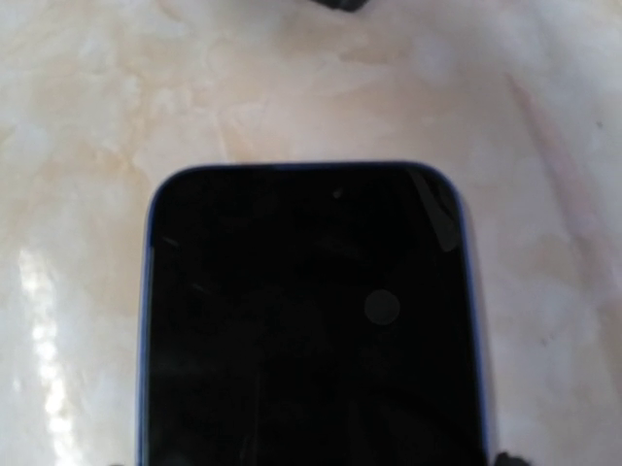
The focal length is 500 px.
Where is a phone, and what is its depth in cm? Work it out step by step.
Pixel: (311, 330)
Edges: (141, 314), (481, 314)
Span in the image = 481 - 141 = 340 px
Actual span ≈ 7.9 cm
Distance = focal length × actual span / span in the image = 500 × 7.9 / 340 = 11.6 cm
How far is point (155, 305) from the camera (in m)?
0.11
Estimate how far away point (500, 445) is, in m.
0.10
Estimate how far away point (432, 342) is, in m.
0.11
